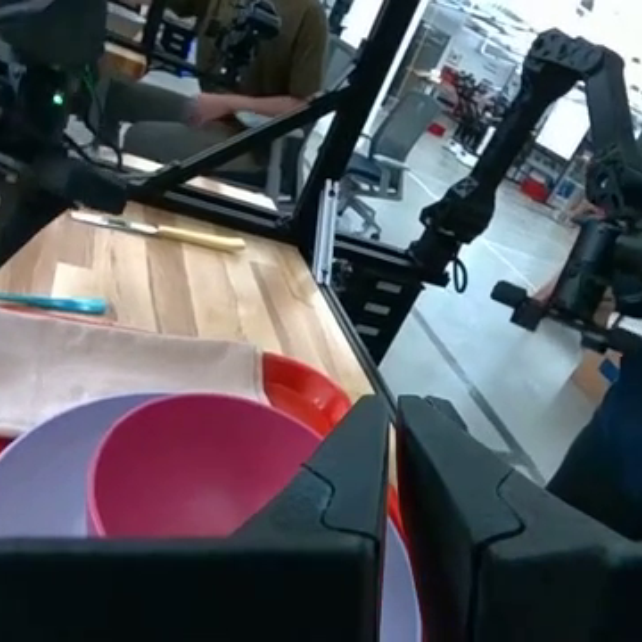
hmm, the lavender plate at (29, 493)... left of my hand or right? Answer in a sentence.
In the photo, the lavender plate at (29, 493) is found to the left of the gripper.
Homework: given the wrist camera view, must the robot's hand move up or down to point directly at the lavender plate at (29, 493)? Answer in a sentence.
Aiming the end effector at the lavender plate at (29, 493) requires, in the camera image, a move down.
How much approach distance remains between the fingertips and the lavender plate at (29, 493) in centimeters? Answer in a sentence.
The remaining forward travel before the fingers are even with the lavender plate at (29, 493) is 17.1 centimetres.
